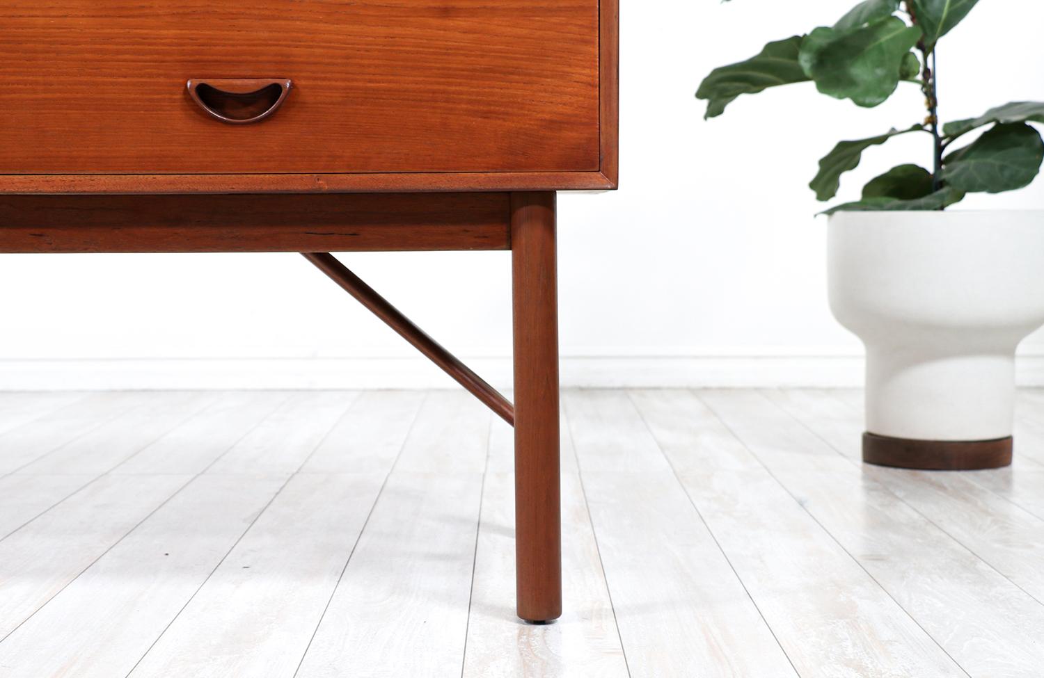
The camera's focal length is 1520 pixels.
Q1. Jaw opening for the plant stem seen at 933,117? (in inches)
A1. 0.4 inches.

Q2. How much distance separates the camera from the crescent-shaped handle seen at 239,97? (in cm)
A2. 127.2 centimetres.

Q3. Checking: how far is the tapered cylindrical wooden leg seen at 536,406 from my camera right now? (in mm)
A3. 1326 millimetres.

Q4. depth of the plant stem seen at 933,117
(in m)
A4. 1.801 metres.

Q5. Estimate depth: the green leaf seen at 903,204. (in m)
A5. 1.782 metres.

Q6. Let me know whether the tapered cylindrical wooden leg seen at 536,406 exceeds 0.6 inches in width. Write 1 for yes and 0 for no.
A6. 1

